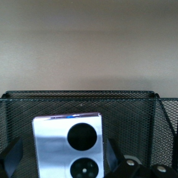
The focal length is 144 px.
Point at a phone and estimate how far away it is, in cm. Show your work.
Pixel: (56, 137)
Opposite edges: (35, 148), (103, 144)
Apparent size = sqrt((103 - 35)^2 + (148 - 144)^2) = 68 px
Real size: about 7.3 cm
Depth = focal length * real size / apparent size = 144 * 7.3 / 68 = 15.5 cm
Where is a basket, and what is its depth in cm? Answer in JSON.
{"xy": [78, 93], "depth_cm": 23.2}
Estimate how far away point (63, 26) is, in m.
0.223
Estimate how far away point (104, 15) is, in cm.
22.1
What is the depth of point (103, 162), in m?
0.158
